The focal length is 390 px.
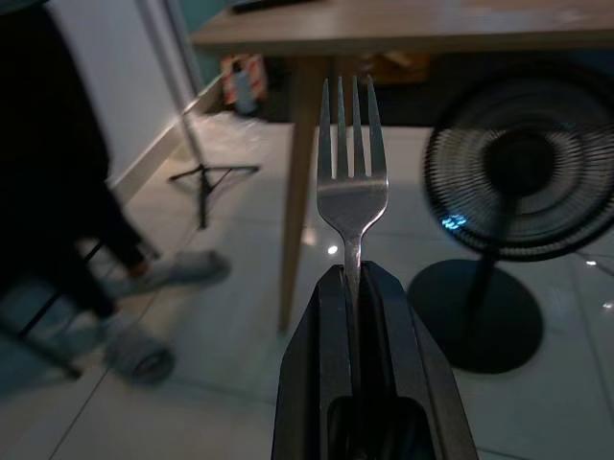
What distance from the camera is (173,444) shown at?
808 millimetres

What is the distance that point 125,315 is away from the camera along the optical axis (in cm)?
99.9

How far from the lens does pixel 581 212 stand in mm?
582

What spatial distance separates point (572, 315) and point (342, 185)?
39.01 inches

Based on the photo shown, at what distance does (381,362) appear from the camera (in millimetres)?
72

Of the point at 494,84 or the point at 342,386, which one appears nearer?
the point at 342,386

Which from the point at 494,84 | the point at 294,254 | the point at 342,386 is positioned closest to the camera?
the point at 342,386

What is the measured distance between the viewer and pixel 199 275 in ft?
3.650

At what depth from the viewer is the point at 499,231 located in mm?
640

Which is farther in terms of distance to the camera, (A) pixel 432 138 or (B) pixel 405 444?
(A) pixel 432 138

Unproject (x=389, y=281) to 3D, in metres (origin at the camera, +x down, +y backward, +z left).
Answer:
(0.014, -0.092, -0.019)

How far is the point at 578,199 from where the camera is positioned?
0.585 metres

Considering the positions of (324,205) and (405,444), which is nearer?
(405,444)

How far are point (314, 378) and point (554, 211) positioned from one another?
655 millimetres

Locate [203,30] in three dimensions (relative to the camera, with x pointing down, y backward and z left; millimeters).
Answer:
(-286, -578, 153)

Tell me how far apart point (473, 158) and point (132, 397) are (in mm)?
874

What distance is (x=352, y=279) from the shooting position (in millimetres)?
98

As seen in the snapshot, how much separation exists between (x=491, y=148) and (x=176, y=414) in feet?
2.692

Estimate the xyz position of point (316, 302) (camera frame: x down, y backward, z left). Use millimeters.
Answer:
(17, -86, -2)

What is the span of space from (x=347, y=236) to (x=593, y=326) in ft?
3.287

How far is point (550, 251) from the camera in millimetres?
618

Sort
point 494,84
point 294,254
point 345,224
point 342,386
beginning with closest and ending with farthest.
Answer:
point 342,386 → point 345,224 → point 494,84 → point 294,254

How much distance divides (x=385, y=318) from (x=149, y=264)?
111.2cm
